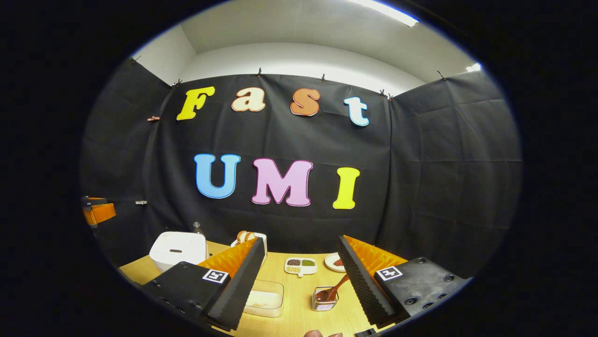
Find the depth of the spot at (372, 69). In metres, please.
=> 1.36 m
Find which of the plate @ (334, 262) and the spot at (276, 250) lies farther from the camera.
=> the spot at (276, 250)
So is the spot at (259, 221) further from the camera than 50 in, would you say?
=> no
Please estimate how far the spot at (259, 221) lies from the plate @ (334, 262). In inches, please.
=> 20 in
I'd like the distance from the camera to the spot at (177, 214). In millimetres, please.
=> 740 mm
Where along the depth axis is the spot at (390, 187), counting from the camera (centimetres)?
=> 95 cm
